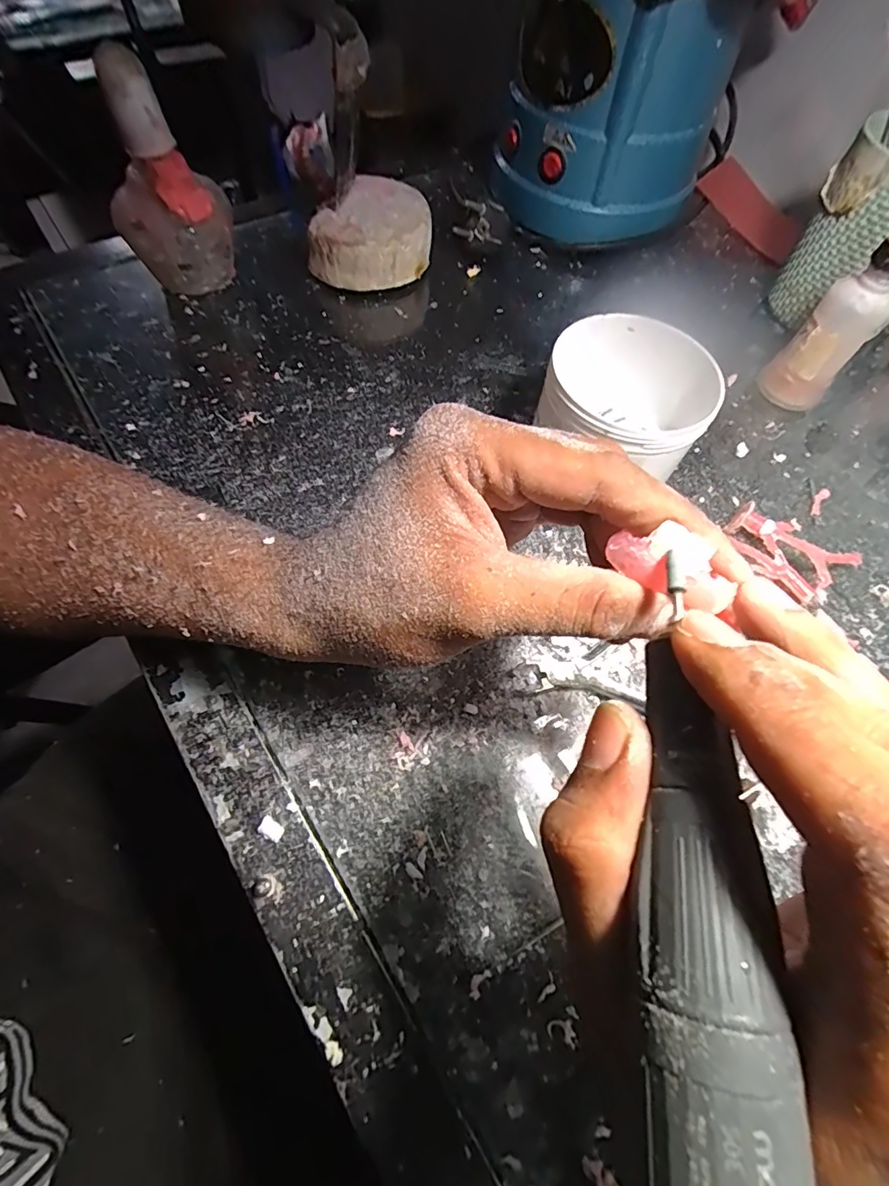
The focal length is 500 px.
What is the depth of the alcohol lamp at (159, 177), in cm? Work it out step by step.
Edges: (93, 53), (234, 277)
Actual size ≈ 17.5 cm
Size in the image = √((234 − 93)² + (277 − 53)²) = 265 px
Depth = focal length × actual size / size in the image = 500 × 17.5 / 265 = 33.0 cm
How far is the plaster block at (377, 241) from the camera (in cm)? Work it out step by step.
Edges: (307, 234), (432, 234)
Actual size ≈ 9.4 cm
Size in the image = 432 − 307 = 125 px
Depth = focal length × actual size / size in the image = 500 × 9.4 / 125 = 37.6 cm
